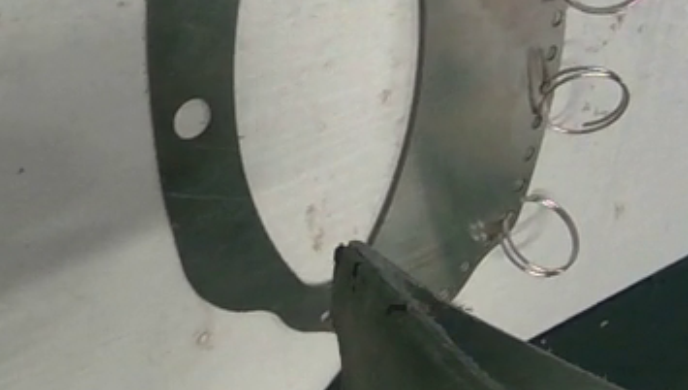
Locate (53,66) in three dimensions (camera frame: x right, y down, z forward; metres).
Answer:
(-0.053, -0.023, 0.145)

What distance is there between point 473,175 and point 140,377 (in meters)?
0.105

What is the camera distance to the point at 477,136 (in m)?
0.233

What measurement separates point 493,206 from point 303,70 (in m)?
0.089

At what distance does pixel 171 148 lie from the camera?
0.557 feet

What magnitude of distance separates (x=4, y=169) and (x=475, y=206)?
13.9 centimetres

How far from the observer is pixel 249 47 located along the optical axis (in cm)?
17.2

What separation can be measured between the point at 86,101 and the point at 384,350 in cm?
7.7

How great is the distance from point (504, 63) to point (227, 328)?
0.098 m

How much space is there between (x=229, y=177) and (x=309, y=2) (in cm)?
4.1

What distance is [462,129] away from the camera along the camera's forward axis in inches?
8.94

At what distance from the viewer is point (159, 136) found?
16.7 cm

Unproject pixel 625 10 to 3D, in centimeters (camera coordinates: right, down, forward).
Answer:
(7.6, -5.2, 25.1)

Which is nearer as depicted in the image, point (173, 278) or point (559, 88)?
point (173, 278)

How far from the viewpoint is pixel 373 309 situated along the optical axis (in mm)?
119

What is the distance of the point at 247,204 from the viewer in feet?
0.622

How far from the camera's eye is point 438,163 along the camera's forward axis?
22.7cm

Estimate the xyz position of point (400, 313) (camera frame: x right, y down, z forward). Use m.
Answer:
(0.006, 0.015, 0.108)

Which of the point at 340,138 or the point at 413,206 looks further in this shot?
the point at 413,206

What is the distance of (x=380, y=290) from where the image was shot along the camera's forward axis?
0.383ft
